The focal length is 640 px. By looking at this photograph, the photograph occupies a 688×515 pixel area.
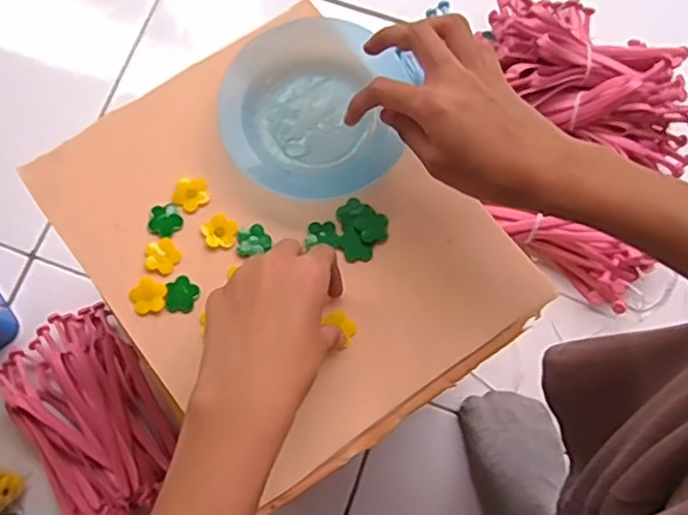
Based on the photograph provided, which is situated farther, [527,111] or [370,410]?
[370,410]

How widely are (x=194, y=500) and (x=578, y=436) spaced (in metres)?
0.338

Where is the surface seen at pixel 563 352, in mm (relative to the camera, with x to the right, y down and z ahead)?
(167, 73, 504)

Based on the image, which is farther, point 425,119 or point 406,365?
point 406,365

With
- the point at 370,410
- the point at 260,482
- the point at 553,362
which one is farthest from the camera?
the point at 553,362

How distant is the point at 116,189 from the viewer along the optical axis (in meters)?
0.433

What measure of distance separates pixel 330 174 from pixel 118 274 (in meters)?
0.154

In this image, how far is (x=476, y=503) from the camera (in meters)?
0.621

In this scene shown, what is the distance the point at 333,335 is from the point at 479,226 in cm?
12.5

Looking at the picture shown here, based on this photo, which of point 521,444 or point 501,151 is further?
point 521,444

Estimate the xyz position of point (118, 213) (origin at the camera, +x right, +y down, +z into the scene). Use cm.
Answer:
(-15.2, -3.0, 42.7)

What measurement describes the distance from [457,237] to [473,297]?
0.139 ft

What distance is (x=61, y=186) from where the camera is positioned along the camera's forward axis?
432mm

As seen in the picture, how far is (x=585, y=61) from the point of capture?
0.641m

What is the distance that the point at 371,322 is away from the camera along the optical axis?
41.5 centimetres

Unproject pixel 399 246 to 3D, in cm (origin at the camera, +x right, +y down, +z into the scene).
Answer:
(3.6, -0.7, 43.0)

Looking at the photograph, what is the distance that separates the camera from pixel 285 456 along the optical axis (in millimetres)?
391

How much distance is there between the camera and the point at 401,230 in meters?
0.434

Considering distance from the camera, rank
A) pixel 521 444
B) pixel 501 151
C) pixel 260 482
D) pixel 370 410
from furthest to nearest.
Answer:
pixel 521 444 → pixel 370 410 → pixel 501 151 → pixel 260 482

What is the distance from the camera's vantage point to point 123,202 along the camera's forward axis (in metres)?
0.430

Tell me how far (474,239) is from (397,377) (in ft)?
0.342

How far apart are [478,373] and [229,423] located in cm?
40.9

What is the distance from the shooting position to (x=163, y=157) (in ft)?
1.454
